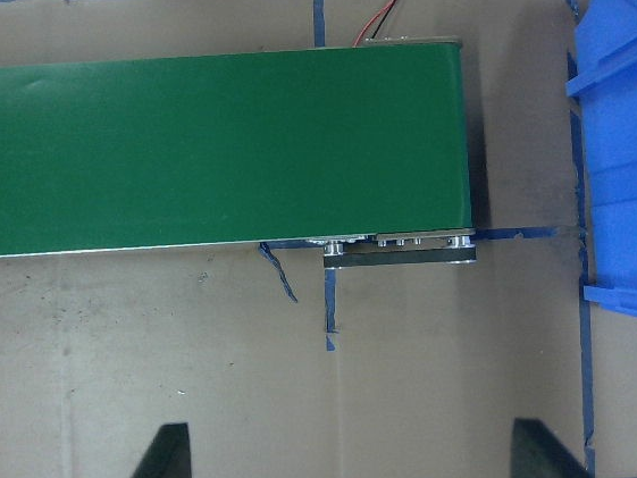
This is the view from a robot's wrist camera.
<question>Going by depth from the camera, is the surface at (125, 170) the nearer one relative to the surface at (628, 421)? Answer yes or no.</question>
<answer>yes</answer>
<question>Depth to the surface at (210, 220), please. Give it in cm.</question>
<answer>41.4 cm</answer>
<question>What's the distance to the surface at (628, 94) from the camera position in cm?</question>
<answer>42.0 cm</answer>
<question>I'd like the distance from the camera to the surface at (596, 53). Give it in cm.</question>
<answer>45.5 cm</answer>
<question>What's the as-the-crow-flies distance from the surface at (210, 220) to the surface at (243, 232) in cm?</question>
<answer>2.7 cm</answer>
